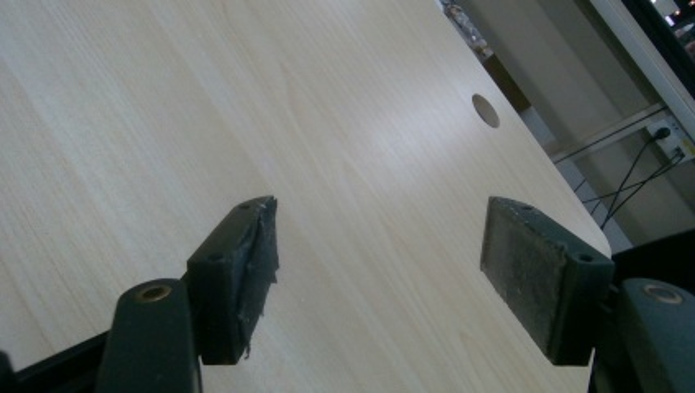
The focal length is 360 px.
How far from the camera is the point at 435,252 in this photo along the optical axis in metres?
0.27

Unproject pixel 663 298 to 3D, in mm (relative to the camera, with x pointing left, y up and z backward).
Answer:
(-54, -18, -60)

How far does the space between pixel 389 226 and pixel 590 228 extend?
1.229ft

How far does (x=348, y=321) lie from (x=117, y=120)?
162 mm

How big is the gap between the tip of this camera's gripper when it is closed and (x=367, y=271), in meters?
0.12

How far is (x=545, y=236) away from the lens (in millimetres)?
77

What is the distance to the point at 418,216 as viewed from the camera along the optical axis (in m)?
0.28

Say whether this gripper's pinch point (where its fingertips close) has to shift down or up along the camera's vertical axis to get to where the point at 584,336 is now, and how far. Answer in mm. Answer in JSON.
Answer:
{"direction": "down", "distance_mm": 22}

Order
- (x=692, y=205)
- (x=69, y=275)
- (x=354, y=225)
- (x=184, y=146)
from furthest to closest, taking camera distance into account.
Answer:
(x=692, y=205) > (x=354, y=225) > (x=184, y=146) > (x=69, y=275)

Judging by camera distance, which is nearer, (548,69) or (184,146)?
(184,146)

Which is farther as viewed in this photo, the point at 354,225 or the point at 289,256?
the point at 354,225

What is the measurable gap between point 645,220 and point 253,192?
68.20 inches

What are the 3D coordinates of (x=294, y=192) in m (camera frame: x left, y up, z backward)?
(0.033, 0.002, -0.221)

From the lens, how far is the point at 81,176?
0.516ft

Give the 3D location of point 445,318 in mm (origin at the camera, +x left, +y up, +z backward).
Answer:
(-69, -86, -250)

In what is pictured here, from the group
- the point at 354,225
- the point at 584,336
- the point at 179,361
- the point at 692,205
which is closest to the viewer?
the point at 179,361

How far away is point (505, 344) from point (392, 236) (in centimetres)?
12.9

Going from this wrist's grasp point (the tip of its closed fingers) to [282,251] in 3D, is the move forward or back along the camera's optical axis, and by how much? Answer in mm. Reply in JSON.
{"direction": "forward", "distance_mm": 87}

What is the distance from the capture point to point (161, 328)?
0.187 ft

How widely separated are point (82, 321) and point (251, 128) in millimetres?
132

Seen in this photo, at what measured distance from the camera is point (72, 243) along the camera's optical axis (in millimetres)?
145

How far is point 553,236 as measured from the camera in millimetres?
76

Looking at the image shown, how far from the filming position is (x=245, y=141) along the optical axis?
0.21m

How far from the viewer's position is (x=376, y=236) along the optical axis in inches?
9.66

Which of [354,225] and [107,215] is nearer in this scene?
[107,215]

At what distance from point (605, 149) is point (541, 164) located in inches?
33.81

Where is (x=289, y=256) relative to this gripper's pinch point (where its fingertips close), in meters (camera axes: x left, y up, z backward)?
(0.041, -0.027, -0.088)
